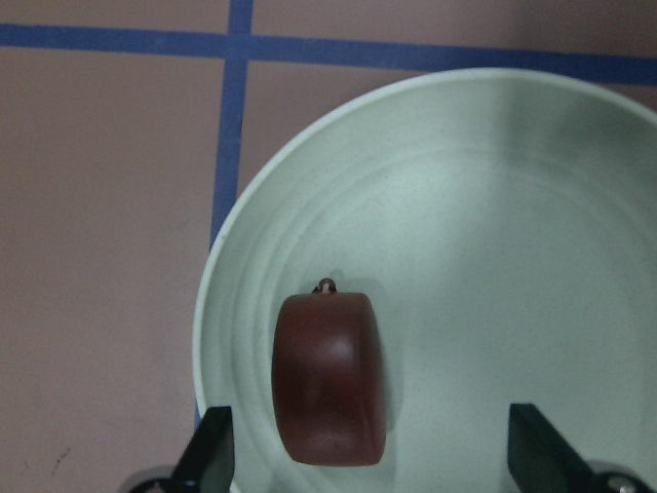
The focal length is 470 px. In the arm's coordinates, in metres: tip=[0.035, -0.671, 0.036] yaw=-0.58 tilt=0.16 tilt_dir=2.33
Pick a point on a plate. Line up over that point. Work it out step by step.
Plate: at (482, 199)
Where the gripper would land: (368, 418)
Gap right in the picture ≈ 0.041 m
Gap up in the picture ≈ 0.075 m
Picture right, in the arm's axes = (cos(yaw), sin(yaw)) = (cos(-0.58), sin(-0.58)) = (0.836, -0.548)
Picture up, in the arm's axes = (-sin(yaw), cos(yaw)) = (0.548, 0.836)
Move = gap right * picture right + gap up * picture up = 0.041 * (0.836, -0.548) + 0.075 * (0.548, 0.836) = (0.075, 0.040) m
New position = tip + move = (0.035, -0.671) + (0.075, 0.040) = (0.110, -0.631) m
Distance to move = sqrt(0.075^2 + 0.040^2) = 0.085 m
Already lined up (within 0.02 m)? 0.085 >= 0.02, so no
